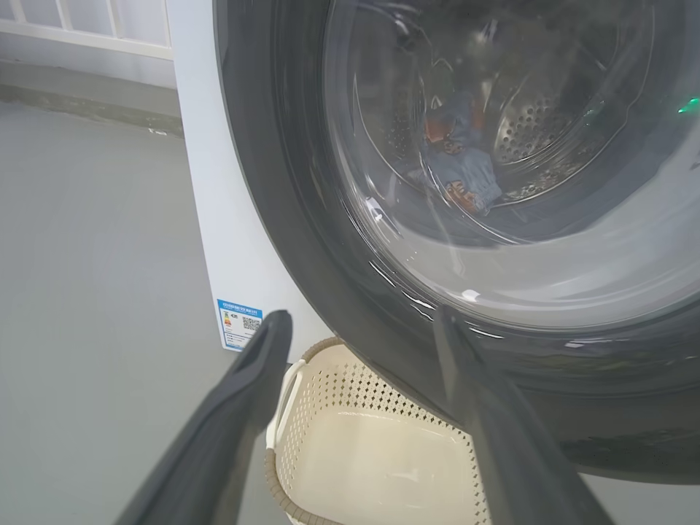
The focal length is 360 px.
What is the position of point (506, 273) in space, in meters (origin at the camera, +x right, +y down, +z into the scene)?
(0.179, 0.014, 0.401)

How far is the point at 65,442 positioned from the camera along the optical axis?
18.21 inches

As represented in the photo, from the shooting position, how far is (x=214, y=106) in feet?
1.10

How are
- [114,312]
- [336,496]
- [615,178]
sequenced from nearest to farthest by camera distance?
[615,178]
[336,496]
[114,312]

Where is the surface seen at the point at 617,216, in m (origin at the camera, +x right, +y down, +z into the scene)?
(0.270, -0.046, 0.340)

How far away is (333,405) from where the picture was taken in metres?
0.53

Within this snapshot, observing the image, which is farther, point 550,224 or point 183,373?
point 183,373

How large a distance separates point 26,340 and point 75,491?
10.49 inches

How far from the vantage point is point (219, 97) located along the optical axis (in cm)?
33.1

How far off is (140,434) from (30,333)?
0.26 m

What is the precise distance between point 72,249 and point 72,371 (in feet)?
0.94

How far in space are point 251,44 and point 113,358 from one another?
515 millimetres

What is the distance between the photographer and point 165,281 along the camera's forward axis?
681 mm

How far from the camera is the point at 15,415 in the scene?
0.48 meters

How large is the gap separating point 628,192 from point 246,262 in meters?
0.42

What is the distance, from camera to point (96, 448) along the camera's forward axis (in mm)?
462

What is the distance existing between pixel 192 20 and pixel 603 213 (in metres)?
0.42

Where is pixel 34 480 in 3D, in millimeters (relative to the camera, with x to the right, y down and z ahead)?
(-372, 257, 427)

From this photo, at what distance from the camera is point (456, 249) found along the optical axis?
1.306ft

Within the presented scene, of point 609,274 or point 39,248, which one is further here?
point 39,248

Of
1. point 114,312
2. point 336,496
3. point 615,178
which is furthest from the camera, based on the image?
point 114,312

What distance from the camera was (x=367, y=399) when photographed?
53.3 centimetres
